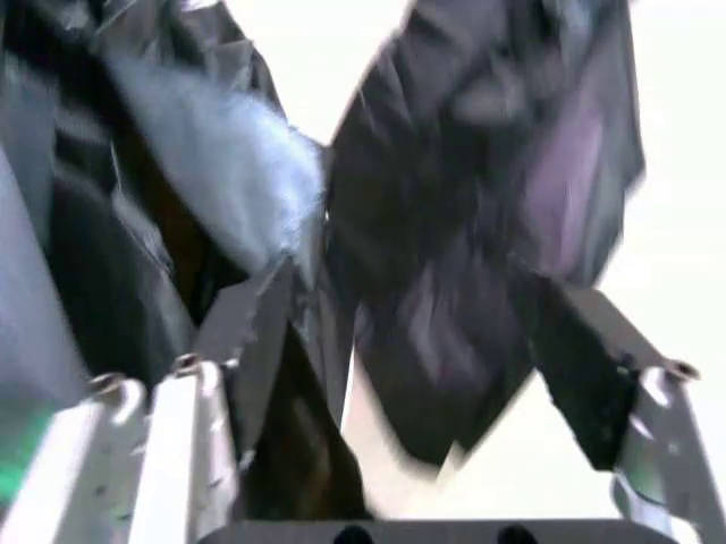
Operator: Please give distance of the surface at (525, 495) from the surface at (706, 328).
Robot: about 23.2 cm
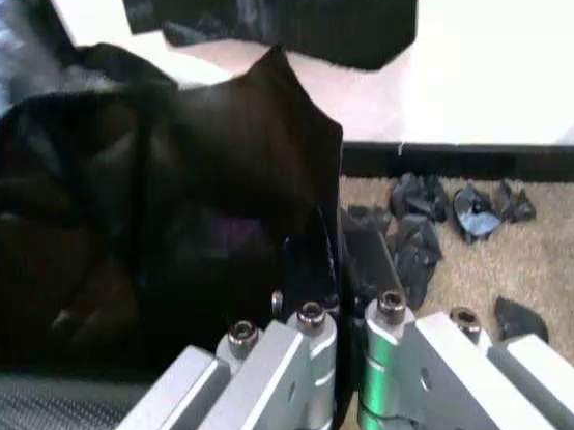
Operator: Please give distance of the surface at (511, 58) from the surface at (454, 212).
Robot: about 16.5 cm
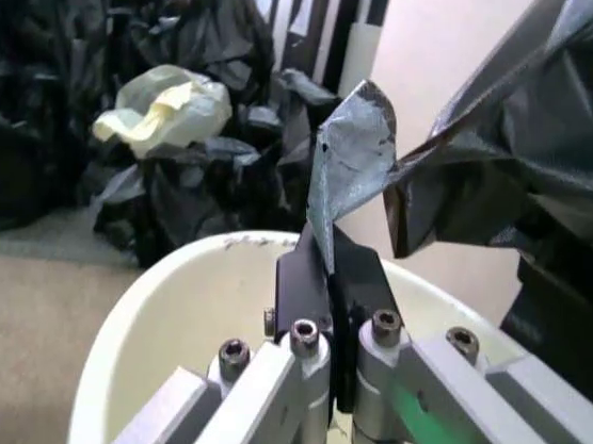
Operator: Please give distance of the surface at (108, 177) from the surface at (42, 331).
Robot: about 32.6 cm
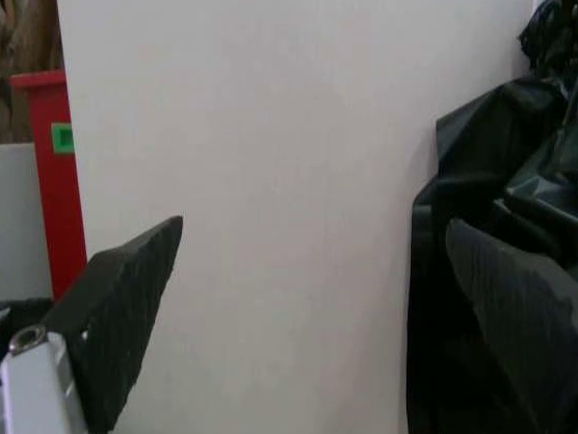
Operator: Please give distance of the surface at (357, 84) from the surface at (241, 144).
Robot: about 15.3 cm
